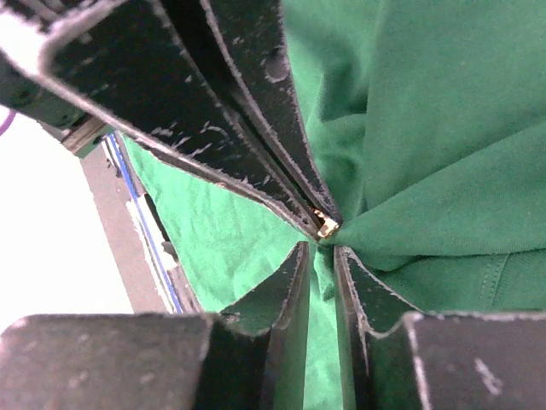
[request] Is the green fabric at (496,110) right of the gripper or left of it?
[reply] right
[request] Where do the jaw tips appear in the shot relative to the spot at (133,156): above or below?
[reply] Below
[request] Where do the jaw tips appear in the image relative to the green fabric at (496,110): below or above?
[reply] Below
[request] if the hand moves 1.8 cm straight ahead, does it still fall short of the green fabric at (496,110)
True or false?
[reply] True
